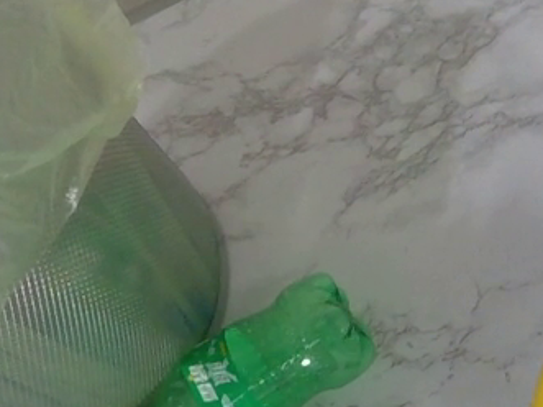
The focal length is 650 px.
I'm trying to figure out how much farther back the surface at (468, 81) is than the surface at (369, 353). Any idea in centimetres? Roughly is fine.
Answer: 8cm
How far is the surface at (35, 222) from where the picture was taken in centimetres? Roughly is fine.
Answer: 25cm
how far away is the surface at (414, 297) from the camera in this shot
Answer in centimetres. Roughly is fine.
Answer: 41cm
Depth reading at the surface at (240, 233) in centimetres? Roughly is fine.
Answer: 47cm
